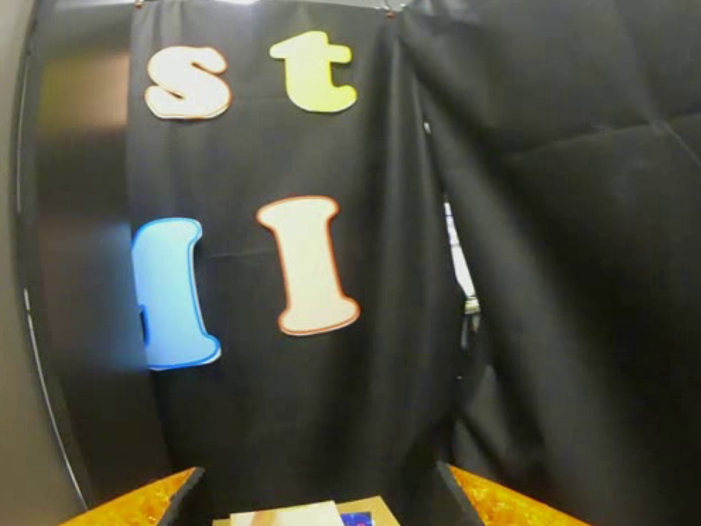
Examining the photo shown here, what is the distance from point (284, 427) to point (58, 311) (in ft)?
2.047

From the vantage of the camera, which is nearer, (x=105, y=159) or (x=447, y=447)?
(x=105, y=159)

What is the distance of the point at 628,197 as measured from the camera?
49.5 centimetres

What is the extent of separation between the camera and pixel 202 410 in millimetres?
760

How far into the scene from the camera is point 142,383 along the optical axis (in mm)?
546

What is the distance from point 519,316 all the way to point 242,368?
51.9 centimetres

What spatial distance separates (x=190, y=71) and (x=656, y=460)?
1159 millimetres

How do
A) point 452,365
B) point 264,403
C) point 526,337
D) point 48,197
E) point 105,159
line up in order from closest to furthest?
point 48,197 → point 105,159 → point 526,337 → point 264,403 → point 452,365

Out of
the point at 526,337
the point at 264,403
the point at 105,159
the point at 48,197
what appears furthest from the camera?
the point at 264,403

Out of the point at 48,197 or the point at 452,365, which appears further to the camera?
the point at 452,365

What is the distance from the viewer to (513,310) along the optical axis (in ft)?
2.444

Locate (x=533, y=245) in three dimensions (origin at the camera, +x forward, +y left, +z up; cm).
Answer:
(70.2, -30.6, 3.6)

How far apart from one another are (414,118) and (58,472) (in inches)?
39.70

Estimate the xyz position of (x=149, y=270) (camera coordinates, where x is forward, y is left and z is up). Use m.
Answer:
(0.719, 0.349, -0.012)

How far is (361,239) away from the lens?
93.6cm

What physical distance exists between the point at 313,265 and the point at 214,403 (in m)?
0.364

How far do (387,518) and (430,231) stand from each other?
0.671m

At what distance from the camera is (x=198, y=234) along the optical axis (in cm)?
78.3

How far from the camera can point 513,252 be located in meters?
0.748

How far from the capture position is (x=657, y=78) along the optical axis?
41.4 cm

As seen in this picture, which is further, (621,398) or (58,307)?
(621,398)

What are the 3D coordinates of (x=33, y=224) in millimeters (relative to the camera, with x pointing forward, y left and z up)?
(267, 231, 36)

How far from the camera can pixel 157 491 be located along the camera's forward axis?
114mm
